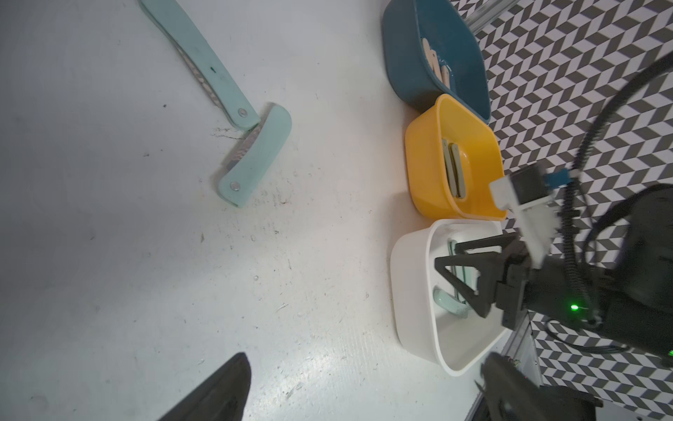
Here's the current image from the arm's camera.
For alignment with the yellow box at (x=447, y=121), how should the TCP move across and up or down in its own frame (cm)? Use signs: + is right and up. (+15.5, +5.6)
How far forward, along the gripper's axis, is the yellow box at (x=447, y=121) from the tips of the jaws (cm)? 37.4
